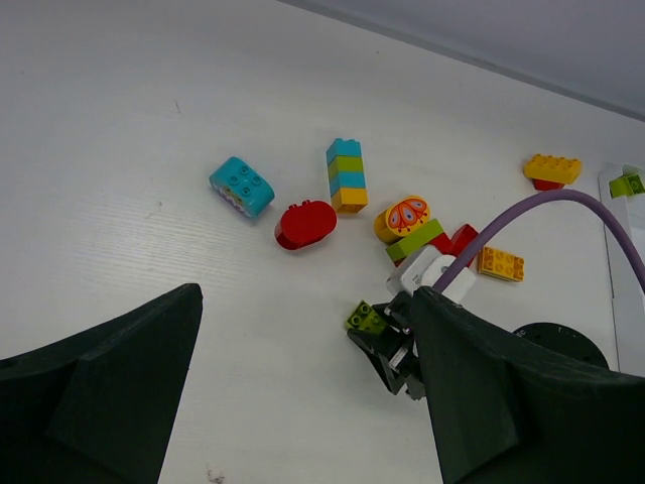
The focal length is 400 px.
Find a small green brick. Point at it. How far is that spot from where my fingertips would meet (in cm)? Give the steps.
Where the fingertips would meet: pixel (303, 293), depth ≈ 14.9 cm
Small green brick: pixel (424, 234), depth ≈ 45.0 cm
Ahead = object depth - fingertip depth = 45.0 - 14.9 = 30.1 cm
Right of the fingertips ≈ 12.7 cm
Down from the fingertips ≈ -3.3 cm
Total distance = √(ahead² + right² + down²) = √(30.1² + 12.7² + (-3.3)²) = 32.8 cm
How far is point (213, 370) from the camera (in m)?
0.37
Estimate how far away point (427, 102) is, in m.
0.54
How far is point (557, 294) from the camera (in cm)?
53.1
